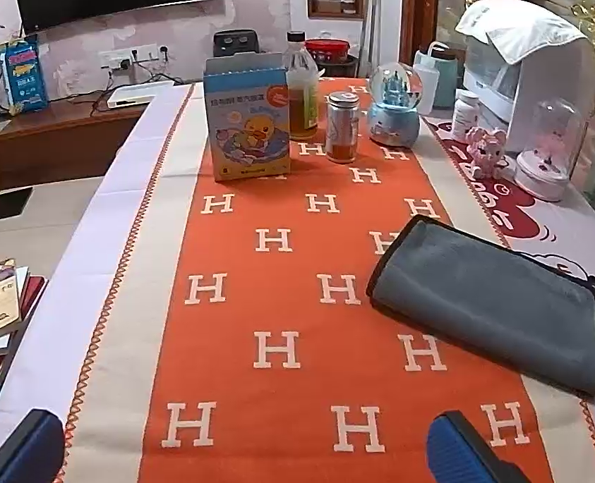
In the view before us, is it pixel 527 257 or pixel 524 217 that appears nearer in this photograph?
pixel 527 257

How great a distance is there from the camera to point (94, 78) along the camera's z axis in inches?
86.43

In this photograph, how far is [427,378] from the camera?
0.399 m

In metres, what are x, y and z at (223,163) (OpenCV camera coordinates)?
(-0.111, -0.121, 0.653)

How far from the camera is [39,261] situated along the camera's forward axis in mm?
1651

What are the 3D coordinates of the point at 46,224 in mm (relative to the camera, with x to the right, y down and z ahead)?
(-1204, -109, 1859)

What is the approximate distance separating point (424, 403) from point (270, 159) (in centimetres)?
43.4

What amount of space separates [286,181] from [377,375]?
364 millimetres

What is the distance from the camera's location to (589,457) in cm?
32.0

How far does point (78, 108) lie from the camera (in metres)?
2.065

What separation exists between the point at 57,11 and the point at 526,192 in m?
2.363

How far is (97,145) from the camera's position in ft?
6.735

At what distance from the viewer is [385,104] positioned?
2.478ft

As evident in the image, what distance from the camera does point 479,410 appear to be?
369 millimetres

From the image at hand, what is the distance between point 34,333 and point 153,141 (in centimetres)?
48.3

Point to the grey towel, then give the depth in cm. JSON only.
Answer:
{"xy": [490, 300], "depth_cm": 46.9}

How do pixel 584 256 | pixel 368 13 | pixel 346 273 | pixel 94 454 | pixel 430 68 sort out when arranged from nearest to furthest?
1. pixel 94 454
2. pixel 346 273
3. pixel 584 256
4. pixel 430 68
5. pixel 368 13

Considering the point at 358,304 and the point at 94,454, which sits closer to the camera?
the point at 94,454
